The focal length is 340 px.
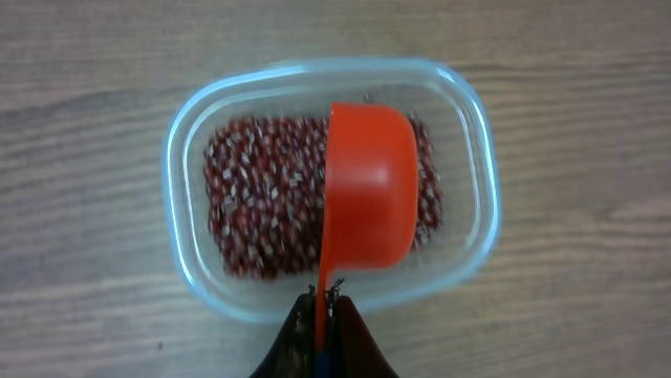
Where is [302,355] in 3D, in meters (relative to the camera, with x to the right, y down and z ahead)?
(-0.005, 0.030, 0.061)

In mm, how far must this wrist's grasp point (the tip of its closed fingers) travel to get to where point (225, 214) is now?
102

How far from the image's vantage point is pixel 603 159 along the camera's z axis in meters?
0.26

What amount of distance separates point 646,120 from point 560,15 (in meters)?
0.11

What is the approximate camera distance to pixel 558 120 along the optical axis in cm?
25.8

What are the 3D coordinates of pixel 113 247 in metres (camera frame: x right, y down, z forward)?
(-0.137, 0.037, 0.211)

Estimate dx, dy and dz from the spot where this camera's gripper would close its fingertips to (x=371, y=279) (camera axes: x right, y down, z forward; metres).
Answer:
(0.027, 0.028, 0.137)

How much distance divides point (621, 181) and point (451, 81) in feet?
0.65

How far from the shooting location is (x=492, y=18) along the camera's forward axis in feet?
0.83

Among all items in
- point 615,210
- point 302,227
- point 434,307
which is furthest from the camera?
point 615,210

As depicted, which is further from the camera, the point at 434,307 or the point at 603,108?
the point at 603,108

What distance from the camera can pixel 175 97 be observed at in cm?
22.0

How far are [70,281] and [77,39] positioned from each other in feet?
0.50

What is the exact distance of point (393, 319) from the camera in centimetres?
23.3

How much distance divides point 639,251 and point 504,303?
0.394ft

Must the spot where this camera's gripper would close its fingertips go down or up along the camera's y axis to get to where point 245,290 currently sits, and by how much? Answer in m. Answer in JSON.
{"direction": "down", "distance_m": 0.019}

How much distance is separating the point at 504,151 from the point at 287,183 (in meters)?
0.17

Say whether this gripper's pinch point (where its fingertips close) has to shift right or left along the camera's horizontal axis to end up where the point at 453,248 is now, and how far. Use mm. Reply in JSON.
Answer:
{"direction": "right", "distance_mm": 86}

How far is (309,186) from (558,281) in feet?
0.67

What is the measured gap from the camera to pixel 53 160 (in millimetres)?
209

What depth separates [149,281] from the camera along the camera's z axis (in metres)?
0.21

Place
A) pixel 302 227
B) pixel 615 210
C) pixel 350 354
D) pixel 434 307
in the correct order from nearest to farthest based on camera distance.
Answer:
pixel 350 354
pixel 302 227
pixel 434 307
pixel 615 210

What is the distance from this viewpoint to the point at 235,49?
226 mm

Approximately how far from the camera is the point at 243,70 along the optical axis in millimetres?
226

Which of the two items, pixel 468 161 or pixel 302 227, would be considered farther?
pixel 468 161

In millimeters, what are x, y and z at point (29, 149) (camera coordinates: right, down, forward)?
(-186, -23, 207)
